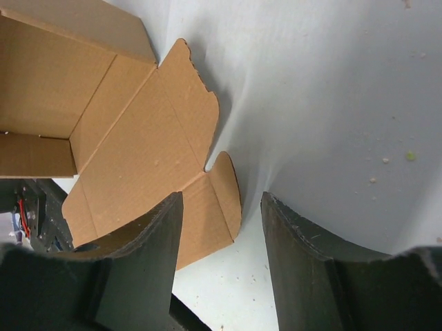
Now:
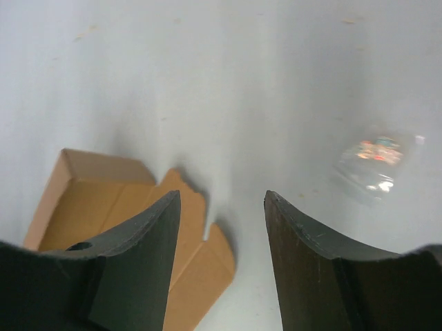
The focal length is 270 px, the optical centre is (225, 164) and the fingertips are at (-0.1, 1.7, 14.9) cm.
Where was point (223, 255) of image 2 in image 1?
[226, 203]
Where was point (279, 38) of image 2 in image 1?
out of view
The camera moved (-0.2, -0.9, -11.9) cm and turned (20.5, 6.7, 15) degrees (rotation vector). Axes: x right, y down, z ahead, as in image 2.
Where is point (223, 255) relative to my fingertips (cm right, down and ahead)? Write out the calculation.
Match in image 1: (226, 203)
Lens distortion: small
Corrected for the turn = (226, 203) rotated by (-20.5, -6.7, -15) degrees = (218, 314)
Shift in y = 314 - 255 = 59 px
Pixels from centre = 314 - 164 = 150 px
Depth = (focal length * move down - pixels from centre * move ahead) / shift = (270 * (-0.9) - 150 * (-11.9)) / 59 = (-243 - (-1785)) / 59 = 1542 / 59 = 26.1 cm
Right of the camera = (x - centre x) * depth / focal length = (223 - 225) * 26.1 / 270 = -0.2 cm
Down from the camera = (y - centre y) * depth / focal length = (255 - 164) * 26.1 / 270 = 8.8 cm
Offset = (right, down, depth) - fingertips = (-0.2, 8.8, 26.1) - (-0.1, 1.7, 14.9) = (-0.1, 7.1, 11.2) cm
Would closing now pinch that exact spot? no
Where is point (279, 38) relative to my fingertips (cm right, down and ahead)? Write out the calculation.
Match in image 1: out of view, so can't triangulate
Depth by eye ~ 25.7 cm
Right of the camera = (x - centre x) * depth / focal length = (279 - 225) * 25.7 / 270 = 5.1 cm
Down from the camera = (y - centre y) * depth / focal length = (38 - 164) * 25.7 / 270 = -12.0 cm
Offset = (right, down, depth) - fingertips = (5.1, -12.0, 25.7) - (-0.1, 1.7, 14.9) = (5.2, -13.7, 10.8) cm
Would closing now pinch that exact spot? no
